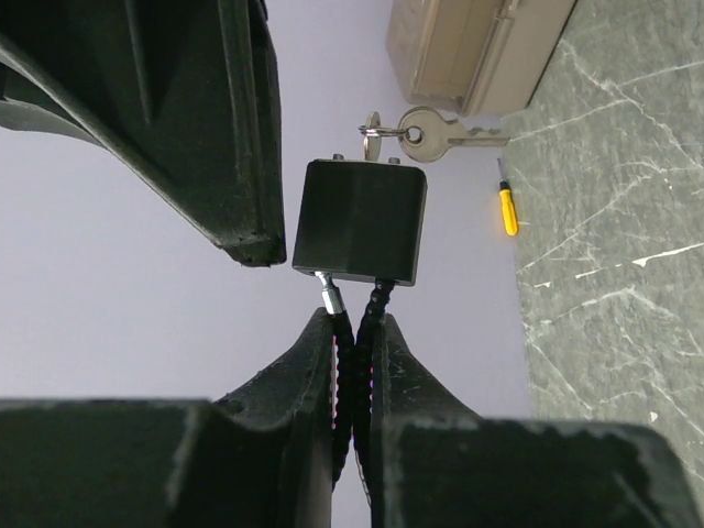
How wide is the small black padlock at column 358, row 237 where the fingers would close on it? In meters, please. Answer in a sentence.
The real width of the small black padlock at column 358, row 237 is roughly 0.033 meters.
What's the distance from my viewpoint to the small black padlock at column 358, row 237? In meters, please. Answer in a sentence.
The range from the camera to the small black padlock at column 358, row 237 is 0.126 meters.
